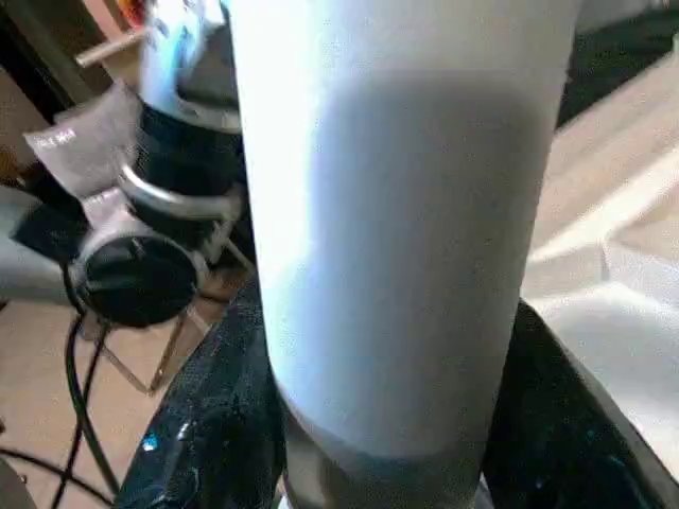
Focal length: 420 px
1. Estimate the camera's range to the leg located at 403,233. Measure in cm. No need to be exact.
It's roughly 5 cm from the lens.
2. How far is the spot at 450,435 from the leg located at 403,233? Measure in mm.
Roughly 37 mm.
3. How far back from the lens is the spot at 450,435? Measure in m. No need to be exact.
Roughly 0.07 m from the viewpoint.
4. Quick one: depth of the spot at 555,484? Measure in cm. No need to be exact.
That's 6 cm.
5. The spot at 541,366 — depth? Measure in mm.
Looks like 68 mm.
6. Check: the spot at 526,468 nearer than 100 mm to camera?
Yes
